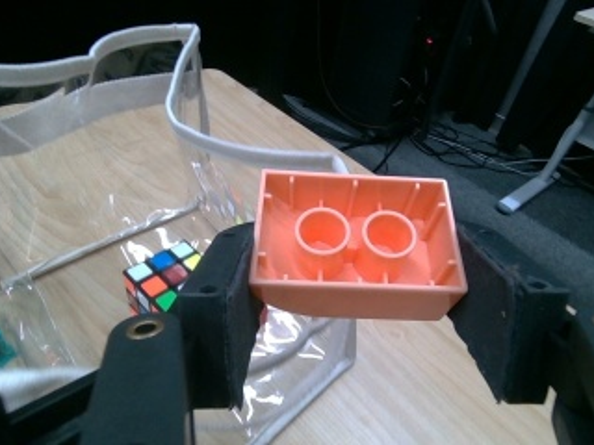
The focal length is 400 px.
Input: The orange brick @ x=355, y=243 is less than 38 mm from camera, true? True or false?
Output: False
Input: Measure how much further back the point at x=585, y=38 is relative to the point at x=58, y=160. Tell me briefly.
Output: Depth difference is 1076 mm.
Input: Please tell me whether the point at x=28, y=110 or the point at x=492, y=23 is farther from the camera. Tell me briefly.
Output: The point at x=492, y=23 is deeper.
